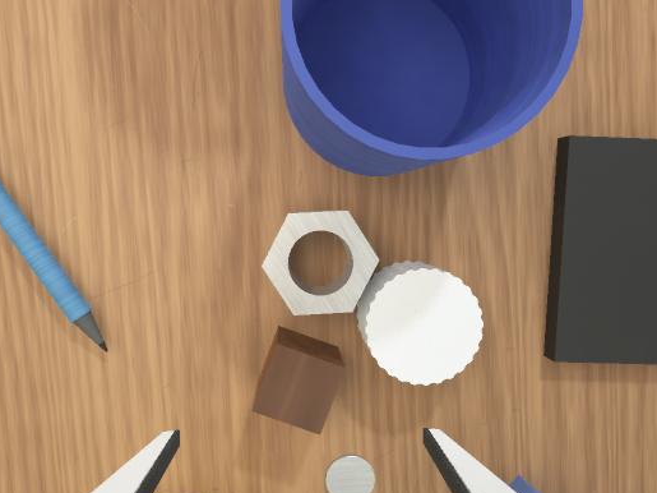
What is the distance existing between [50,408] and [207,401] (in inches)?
2.58

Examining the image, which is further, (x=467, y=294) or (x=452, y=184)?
(x=452, y=184)

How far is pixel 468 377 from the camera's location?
21.4 centimetres

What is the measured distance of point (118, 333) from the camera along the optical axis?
200mm

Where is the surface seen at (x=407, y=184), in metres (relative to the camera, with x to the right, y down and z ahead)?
(0.033, -0.026, 0.205)

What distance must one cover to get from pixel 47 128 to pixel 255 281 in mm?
104

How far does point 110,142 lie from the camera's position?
193 mm

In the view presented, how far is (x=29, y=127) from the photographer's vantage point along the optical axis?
0.623 feet

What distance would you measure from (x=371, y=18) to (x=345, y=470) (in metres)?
0.187

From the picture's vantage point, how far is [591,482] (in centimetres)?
22.2

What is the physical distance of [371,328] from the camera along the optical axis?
18.4 cm

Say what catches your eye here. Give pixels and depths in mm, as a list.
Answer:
- cap (420, 322): 185 mm
- nut (331, 293): 186 mm
- pen (9, 216): 184 mm
- tile (630, 252): 206 mm
- mug (424, 40): 196 mm
- cube (299, 381): 180 mm

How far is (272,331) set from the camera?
20.5cm

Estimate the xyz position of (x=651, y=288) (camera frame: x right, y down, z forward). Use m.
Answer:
(0.132, 0.017, 0.208)

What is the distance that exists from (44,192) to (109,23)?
0.073 m

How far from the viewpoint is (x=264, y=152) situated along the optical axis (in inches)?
7.82

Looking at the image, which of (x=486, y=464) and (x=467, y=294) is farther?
(x=486, y=464)
